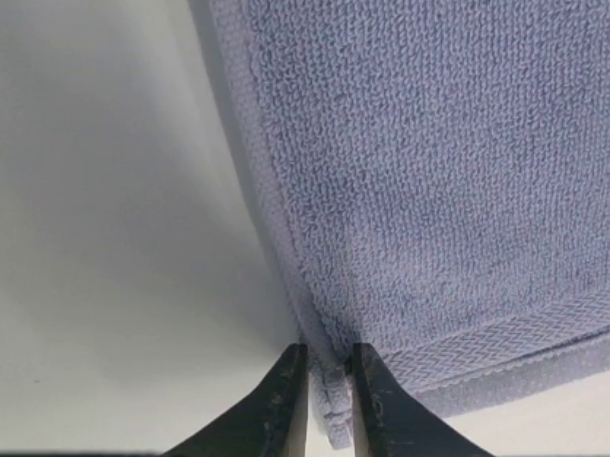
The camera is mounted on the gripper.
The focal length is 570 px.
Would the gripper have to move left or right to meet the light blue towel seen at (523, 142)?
Right

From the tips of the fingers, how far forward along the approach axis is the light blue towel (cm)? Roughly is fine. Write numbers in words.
Three centimetres

